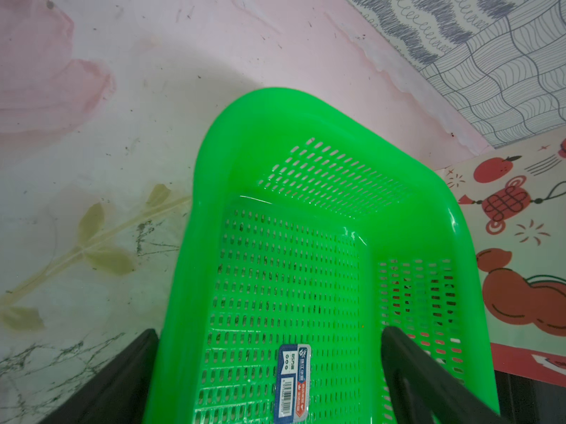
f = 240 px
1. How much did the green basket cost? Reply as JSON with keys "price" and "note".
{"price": null, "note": "can't tell from the photo"}
2. Between pixel (265,279) and pixel (159,269), which is nearer the lens?
pixel (159,269)
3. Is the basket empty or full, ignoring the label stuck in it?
Empty
4. Does the gap between the lens and the small dark tag at (292,382) exceed 270 mm?
no
5. Guess how far pixel (301,326) is from the lens.
216 mm
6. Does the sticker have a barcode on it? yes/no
Yes, it does
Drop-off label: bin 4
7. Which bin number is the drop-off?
Bin 4
